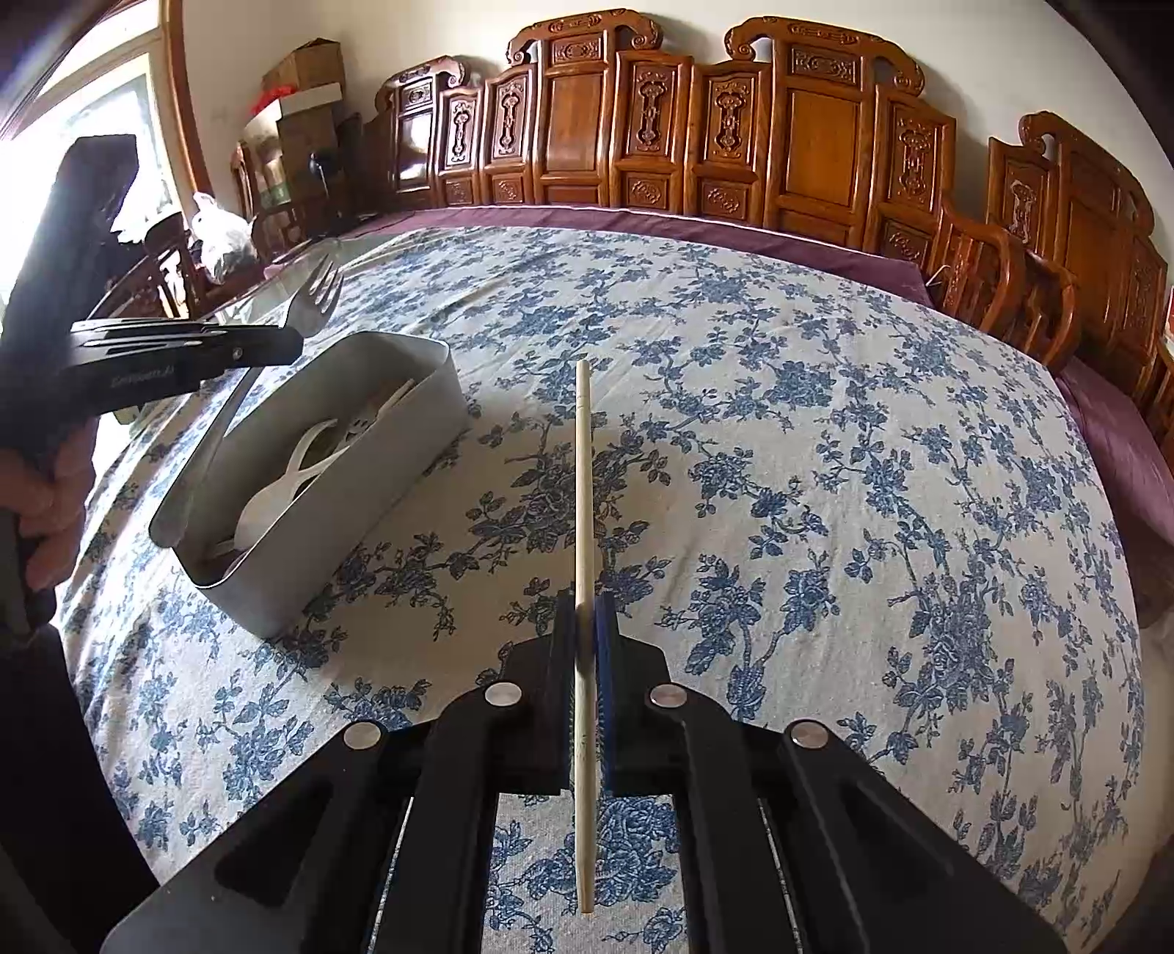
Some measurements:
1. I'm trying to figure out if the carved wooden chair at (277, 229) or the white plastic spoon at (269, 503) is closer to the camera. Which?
the white plastic spoon
